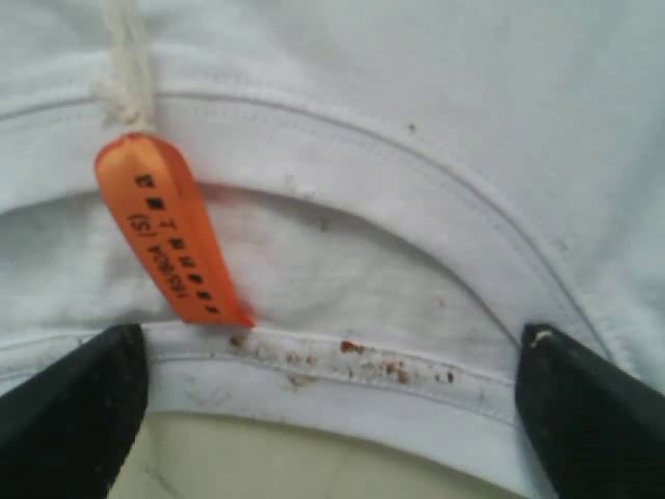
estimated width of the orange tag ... 0.016 m
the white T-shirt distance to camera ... 0.107 m
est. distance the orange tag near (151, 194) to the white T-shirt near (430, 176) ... 0.056 m
